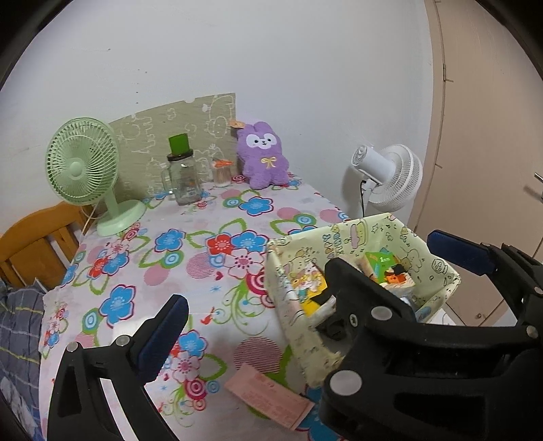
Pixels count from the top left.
- Say which is nearer to the lens: the spot at column 235, row 170 or the pink paper slip @ column 268, row 400. Return JSON.
- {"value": "pink paper slip @ column 268, row 400"}
- Say which is nearer to the lens: the spot at column 329, row 223 or the spot at column 294, row 325. Return JSON.
- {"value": "spot at column 294, row 325"}
- Say which is nearer to the lens: the spot at column 217, row 372 or the spot at column 242, row 98. Return JSON.
- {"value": "spot at column 217, row 372"}
- Say which is nearer to the lens: the spot at column 237, row 101 or the spot at column 427, row 186. Return JSON.
- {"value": "spot at column 237, row 101"}
